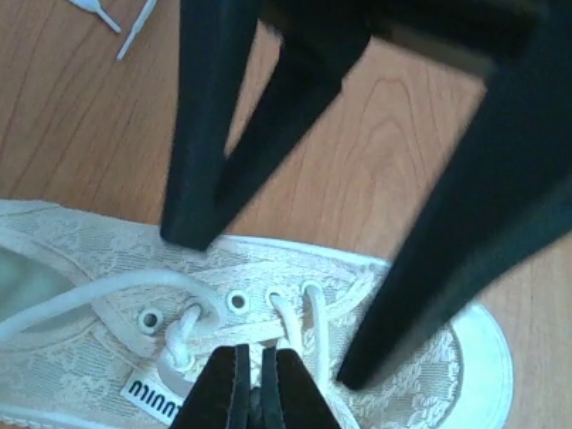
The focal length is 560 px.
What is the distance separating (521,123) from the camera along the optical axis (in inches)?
3.17

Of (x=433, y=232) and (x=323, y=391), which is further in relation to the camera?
(x=323, y=391)

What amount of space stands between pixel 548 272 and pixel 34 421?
0.256 metres

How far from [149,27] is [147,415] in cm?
20.7

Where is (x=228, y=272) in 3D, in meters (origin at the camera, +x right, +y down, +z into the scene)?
(-0.021, 0.021, 0.202)

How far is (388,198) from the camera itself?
0.970ft

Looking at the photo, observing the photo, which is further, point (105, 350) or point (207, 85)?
point (105, 350)

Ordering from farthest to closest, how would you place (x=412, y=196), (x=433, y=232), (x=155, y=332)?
1. (x=412, y=196)
2. (x=155, y=332)
3. (x=433, y=232)

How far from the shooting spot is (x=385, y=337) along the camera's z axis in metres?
0.099

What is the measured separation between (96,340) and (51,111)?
0.456 feet

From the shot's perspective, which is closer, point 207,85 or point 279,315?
point 207,85

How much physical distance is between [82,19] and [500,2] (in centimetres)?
25.4

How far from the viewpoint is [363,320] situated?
0.100m

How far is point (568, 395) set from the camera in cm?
28.0

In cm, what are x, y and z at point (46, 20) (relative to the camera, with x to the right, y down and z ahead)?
(-12.9, -10.4, 28.5)

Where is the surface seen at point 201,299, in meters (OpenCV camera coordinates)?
(-0.030, 0.030, 0.194)

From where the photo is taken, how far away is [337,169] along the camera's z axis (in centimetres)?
29.5

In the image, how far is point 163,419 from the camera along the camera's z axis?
7.18 inches

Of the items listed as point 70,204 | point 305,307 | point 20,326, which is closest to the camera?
point 20,326

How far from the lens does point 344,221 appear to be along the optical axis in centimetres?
28.5

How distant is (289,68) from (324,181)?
14.2 centimetres

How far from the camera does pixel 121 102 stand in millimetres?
278

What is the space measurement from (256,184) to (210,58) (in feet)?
0.135
